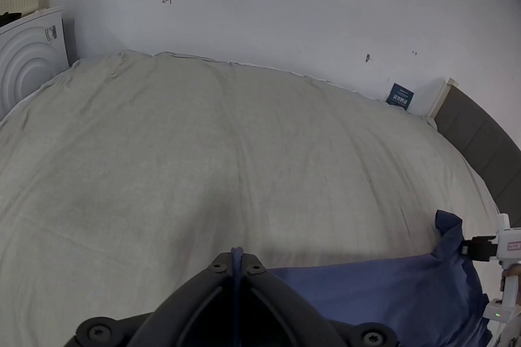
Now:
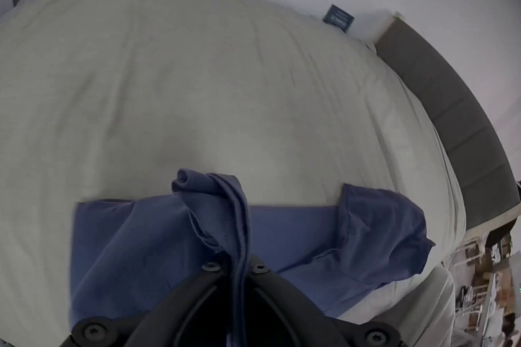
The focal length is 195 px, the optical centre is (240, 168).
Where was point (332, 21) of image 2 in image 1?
[395, 100]
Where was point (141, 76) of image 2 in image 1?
[286, 263]
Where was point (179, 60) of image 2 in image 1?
[318, 231]
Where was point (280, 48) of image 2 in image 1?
[387, 177]
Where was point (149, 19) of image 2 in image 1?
[257, 146]
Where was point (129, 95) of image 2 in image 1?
hidden
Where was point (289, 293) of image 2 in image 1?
on the gripper
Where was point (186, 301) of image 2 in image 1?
on the gripper
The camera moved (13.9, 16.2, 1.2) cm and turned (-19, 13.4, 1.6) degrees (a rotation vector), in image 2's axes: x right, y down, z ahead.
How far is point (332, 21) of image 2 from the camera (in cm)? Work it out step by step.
Match in image 1: (395, 100)
Lens distortion: too large to triangulate
Depth ≈ 83.0 cm
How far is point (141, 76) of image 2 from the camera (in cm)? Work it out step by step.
Match in image 1: (286, 263)
Lens distortion: too large to triangulate
Depth ≈ 22.7 cm
